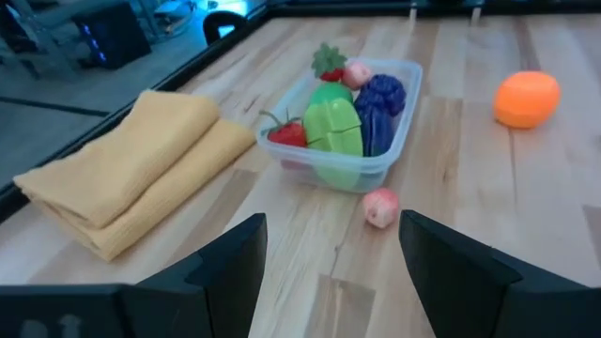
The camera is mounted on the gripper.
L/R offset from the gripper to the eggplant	0.057 meters right
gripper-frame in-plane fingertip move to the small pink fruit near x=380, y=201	0.048 meters right, then 0.043 meters down
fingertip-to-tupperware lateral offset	0.024 meters right
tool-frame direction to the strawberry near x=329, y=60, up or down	up
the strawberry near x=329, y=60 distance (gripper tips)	0.255 meters
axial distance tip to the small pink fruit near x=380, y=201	0.112 meters
